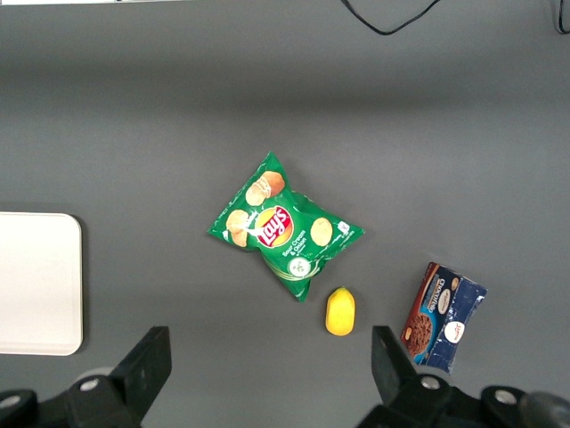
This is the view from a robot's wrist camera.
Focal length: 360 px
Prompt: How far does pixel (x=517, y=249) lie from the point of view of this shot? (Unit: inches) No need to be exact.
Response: 24 inches.

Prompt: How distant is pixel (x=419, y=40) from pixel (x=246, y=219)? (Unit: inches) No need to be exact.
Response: 16 inches.

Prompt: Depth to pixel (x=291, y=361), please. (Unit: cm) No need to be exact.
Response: 62 centimeters.

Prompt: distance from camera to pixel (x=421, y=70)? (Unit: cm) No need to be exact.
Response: 58 centimeters.

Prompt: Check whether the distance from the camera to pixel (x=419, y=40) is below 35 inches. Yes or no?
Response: Yes.

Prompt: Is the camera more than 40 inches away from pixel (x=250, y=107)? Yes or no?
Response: No.

